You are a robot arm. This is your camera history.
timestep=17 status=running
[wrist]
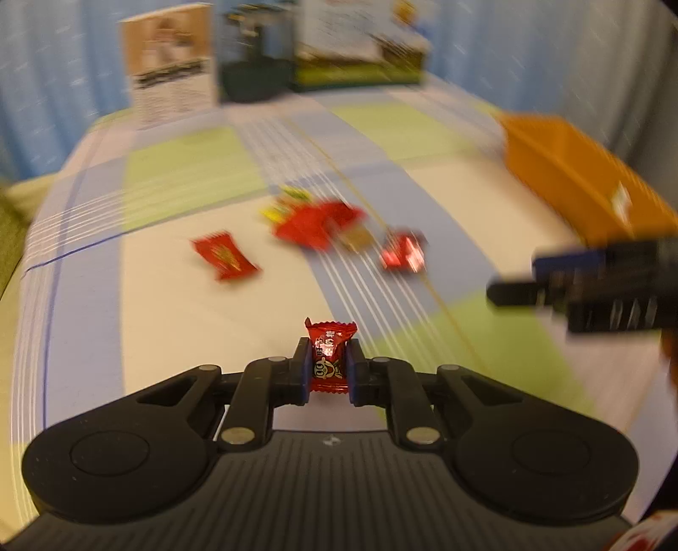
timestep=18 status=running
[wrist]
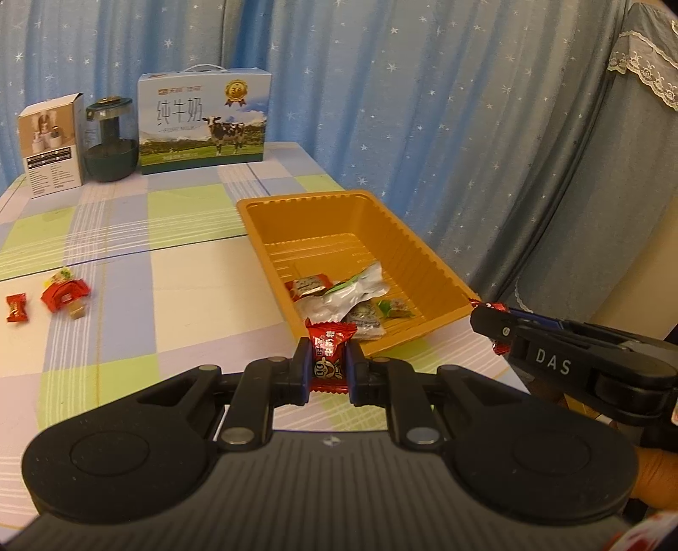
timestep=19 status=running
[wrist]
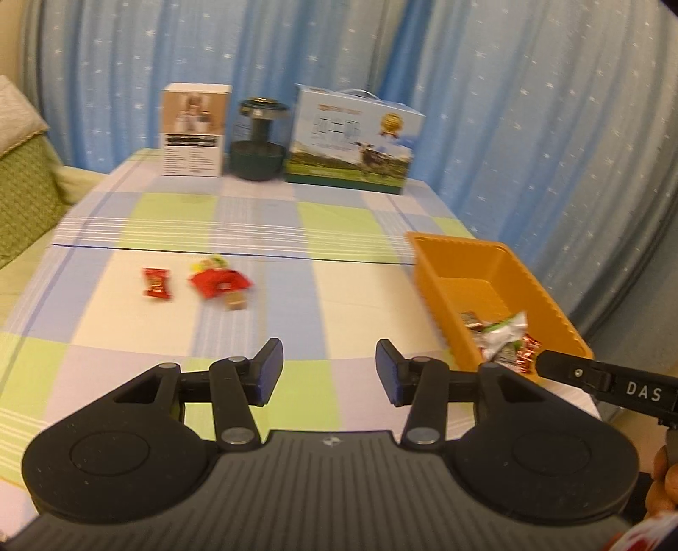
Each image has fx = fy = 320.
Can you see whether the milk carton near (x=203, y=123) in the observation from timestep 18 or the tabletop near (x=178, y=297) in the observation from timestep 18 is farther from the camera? the milk carton
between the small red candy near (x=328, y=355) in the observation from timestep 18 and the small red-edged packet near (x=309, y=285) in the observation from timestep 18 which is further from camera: the small red-edged packet
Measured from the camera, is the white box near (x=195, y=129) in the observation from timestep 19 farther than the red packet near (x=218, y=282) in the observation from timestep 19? yes
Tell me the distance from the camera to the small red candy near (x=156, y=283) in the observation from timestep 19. 33.8 cm
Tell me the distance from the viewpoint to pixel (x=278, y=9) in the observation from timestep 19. 64.3 cm
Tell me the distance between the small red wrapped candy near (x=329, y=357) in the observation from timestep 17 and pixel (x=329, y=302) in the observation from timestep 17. 7.5 cm
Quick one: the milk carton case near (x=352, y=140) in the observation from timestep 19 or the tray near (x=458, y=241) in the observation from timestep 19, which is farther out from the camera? the milk carton case
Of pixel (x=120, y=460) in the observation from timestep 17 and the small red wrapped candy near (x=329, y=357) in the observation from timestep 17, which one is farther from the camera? the small red wrapped candy near (x=329, y=357) in the observation from timestep 17
